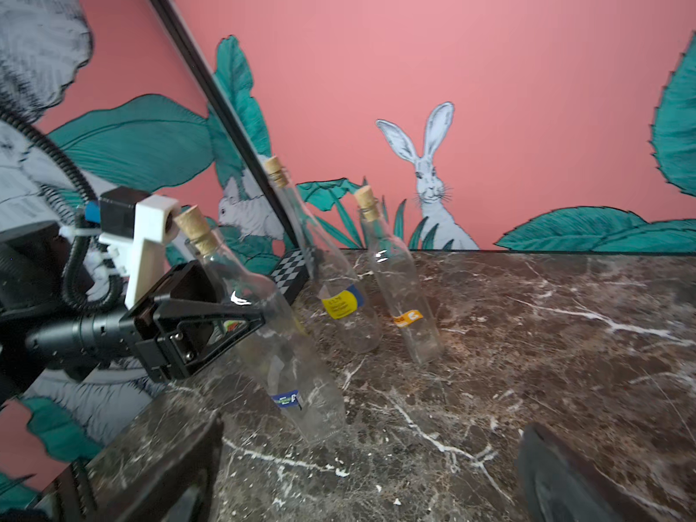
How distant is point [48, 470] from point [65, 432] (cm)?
6.7 cm

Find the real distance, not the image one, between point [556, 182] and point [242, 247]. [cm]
81.0 cm

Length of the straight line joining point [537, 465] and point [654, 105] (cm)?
51.5 cm

